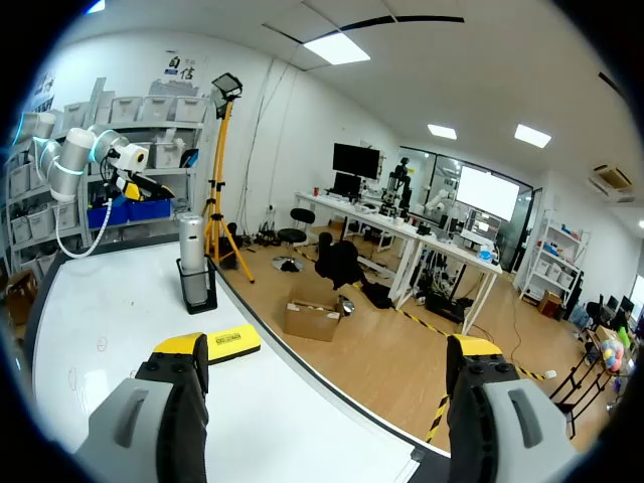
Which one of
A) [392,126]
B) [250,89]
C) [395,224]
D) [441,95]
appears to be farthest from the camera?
[392,126]

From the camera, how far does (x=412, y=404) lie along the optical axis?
927 millimetres

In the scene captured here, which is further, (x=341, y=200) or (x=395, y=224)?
(x=341, y=200)

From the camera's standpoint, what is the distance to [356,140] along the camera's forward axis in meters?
3.860

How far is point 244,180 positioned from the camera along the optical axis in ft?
8.268

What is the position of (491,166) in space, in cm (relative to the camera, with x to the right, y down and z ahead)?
(408.4, -198.2, 382.8)

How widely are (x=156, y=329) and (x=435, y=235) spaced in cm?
205.0

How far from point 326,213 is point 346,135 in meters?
1.579

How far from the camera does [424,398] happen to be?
3.145ft

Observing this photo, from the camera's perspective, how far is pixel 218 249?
204.3 cm

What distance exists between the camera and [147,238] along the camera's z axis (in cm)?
58.3

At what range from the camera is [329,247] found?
1.616 meters

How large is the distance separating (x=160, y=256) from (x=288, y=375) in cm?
54.8

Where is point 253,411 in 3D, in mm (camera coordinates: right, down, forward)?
(-104, 232, 218)

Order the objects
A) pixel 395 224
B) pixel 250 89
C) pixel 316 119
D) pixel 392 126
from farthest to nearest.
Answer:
pixel 392 126 → pixel 316 119 → pixel 250 89 → pixel 395 224

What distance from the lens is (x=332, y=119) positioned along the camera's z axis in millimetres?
3222

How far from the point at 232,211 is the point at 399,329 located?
2.361 meters

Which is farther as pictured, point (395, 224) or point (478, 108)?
point (478, 108)

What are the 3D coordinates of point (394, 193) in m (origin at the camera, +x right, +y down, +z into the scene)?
(1.032, -0.802, 3.063)

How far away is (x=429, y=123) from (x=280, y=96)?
119.50 inches

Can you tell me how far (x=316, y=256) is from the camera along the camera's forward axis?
2.779m

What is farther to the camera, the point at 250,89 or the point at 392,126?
the point at 392,126

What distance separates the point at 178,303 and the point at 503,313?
10.799ft
